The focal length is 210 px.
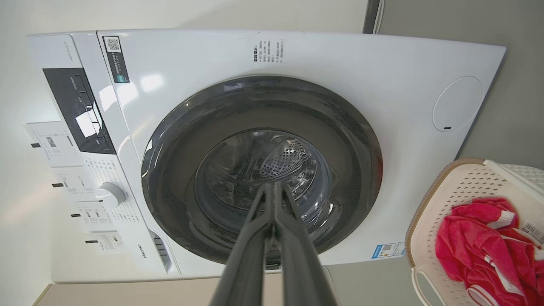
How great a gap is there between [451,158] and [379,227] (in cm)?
24.0

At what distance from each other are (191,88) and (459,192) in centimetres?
51.3

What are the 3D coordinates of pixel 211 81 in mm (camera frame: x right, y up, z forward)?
(-94, 112, 325)

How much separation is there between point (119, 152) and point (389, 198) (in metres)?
0.586

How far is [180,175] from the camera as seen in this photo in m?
0.389

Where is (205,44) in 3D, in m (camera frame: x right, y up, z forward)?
(-0.096, 0.158, 0.300)

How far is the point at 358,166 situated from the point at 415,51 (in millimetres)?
216

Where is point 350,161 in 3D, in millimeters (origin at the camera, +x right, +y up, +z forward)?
(148, -16, 392)

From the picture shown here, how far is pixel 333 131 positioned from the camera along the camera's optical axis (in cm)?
35.4

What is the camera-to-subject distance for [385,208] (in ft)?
1.687

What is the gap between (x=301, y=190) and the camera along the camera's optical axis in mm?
526

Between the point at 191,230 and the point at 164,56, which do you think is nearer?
the point at 164,56

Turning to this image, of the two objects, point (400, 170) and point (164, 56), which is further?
point (400, 170)

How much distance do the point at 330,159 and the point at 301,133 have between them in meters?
0.082

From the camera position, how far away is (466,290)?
394mm

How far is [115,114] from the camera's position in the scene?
345mm

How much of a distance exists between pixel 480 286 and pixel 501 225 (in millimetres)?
119

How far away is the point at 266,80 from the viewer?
0.311m

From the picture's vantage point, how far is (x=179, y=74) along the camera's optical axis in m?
0.318

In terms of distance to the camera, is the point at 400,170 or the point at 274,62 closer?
the point at 274,62

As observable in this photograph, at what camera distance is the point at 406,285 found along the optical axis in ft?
2.253
